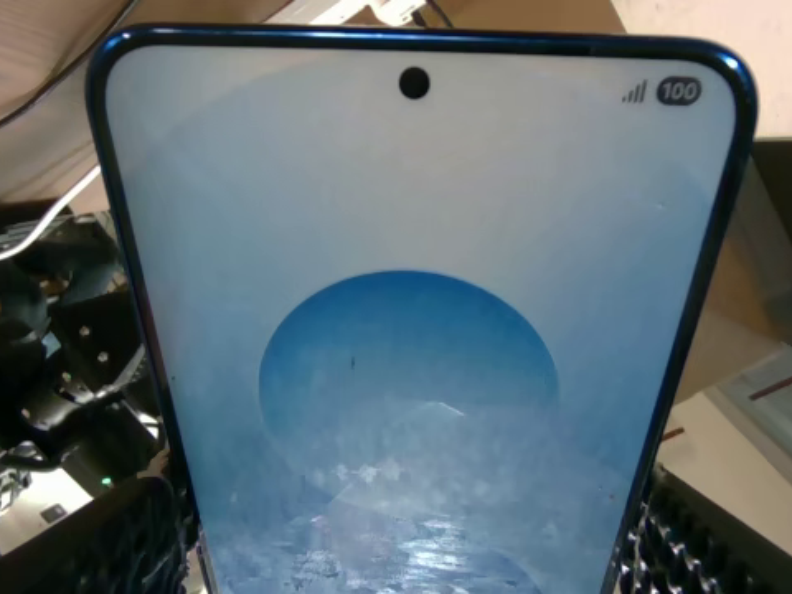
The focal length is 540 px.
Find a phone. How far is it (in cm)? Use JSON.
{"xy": [423, 205], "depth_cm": 6.5}
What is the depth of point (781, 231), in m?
0.90
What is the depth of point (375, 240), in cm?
6.7
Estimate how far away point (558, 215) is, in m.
0.07
